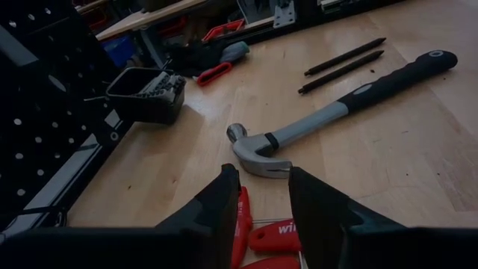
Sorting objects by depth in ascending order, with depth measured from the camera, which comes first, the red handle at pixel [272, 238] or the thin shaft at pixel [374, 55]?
The red handle
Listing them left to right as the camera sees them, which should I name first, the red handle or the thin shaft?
The red handle
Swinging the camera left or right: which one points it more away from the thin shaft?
Left
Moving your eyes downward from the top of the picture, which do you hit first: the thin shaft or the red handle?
The thin shaft
